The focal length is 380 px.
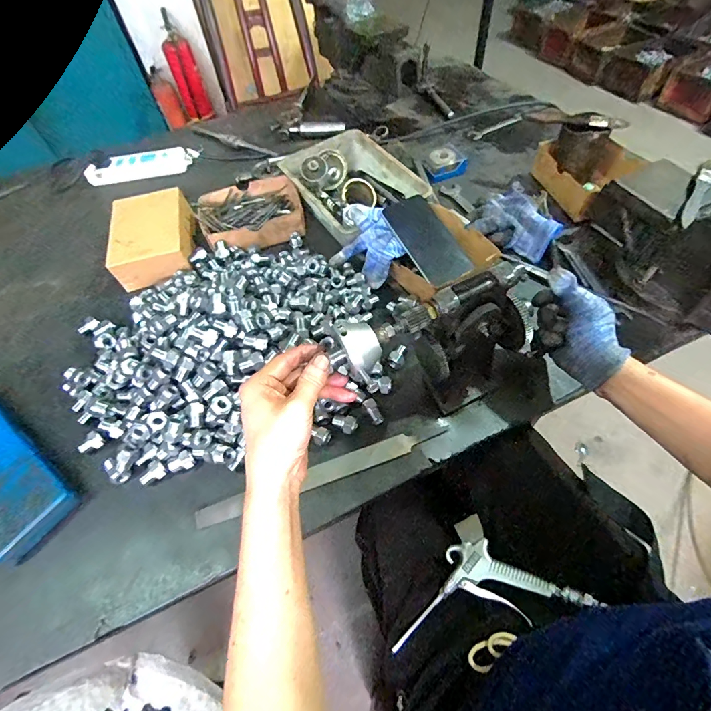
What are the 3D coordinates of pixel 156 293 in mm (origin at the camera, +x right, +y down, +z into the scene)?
(-311, -97, 602)

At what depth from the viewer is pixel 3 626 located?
0.39 metres

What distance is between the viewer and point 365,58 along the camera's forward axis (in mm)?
893

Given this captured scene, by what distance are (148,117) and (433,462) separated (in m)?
2.34

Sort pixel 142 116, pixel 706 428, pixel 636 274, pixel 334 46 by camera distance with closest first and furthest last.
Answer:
pixel 706 428, pixel 636 274, pixel 334 46, pixel 142 116

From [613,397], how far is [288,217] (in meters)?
0.54

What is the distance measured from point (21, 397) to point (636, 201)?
35.60 inches

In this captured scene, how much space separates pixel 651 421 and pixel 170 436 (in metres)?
0.51

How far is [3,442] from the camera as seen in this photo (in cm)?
46.9

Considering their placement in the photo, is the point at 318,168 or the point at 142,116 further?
the point at 142,116

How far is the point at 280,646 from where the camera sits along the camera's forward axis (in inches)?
9.93

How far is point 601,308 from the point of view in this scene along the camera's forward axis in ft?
1.32

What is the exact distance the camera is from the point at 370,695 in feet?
2.54

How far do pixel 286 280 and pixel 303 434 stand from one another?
12.40 inches

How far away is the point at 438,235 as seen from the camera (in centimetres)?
60.0

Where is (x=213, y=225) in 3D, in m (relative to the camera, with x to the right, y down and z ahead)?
(-0.244, -0.223, 0.659)

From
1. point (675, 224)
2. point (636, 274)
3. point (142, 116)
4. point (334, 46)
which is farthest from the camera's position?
point (142, 116)

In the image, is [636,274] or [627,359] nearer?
[627,359]

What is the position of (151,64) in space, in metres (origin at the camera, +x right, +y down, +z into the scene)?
(-0.997, -1.421, 1.878)

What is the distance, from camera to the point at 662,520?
35.98 inches

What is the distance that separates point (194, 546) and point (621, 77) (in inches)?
108.04

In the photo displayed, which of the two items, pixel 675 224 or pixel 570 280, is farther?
pixel 675 224

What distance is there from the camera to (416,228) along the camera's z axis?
601 mm
